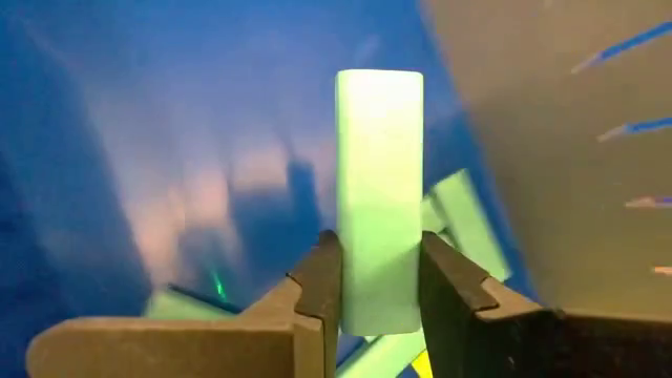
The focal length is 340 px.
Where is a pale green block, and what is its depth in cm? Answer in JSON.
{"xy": [379, 189], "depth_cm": 8.6}
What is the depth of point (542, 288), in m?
0.254
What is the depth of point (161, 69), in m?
0.188
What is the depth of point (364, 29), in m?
0.219
